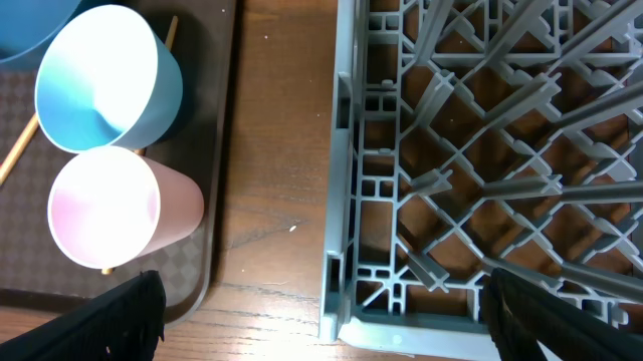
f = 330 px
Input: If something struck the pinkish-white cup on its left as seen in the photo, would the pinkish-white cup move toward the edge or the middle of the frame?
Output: the middle
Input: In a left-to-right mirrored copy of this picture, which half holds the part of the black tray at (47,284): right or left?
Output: right
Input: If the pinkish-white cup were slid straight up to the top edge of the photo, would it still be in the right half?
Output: no
